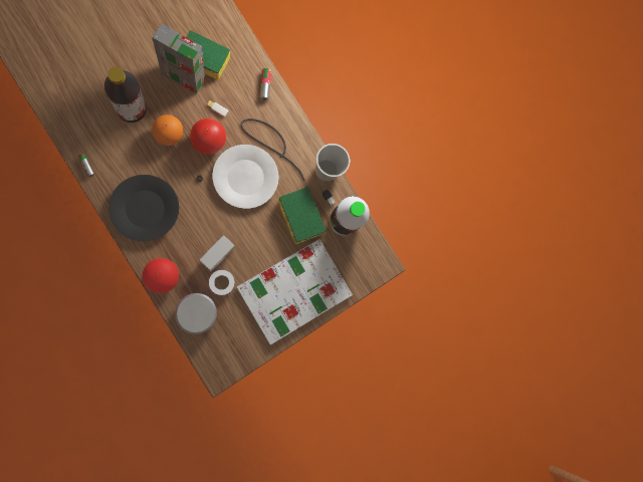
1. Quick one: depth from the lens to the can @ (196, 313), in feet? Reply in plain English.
Seen from the camera, the can @ (196, 313) lies at a depth of 4.0 ft.
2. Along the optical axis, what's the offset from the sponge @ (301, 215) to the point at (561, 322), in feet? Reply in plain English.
Seen from the camera, the point at (561, 322) lies further off than the sponge @ (301, 215) by about 2.9 ft.
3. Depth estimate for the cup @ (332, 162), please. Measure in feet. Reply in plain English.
From the viewpoint of this photo, the cup @ (332, 162) is 4.4 ft away.
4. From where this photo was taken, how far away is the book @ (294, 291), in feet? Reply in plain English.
The book @ (294, 291) is at a depth of 4.2 ft.
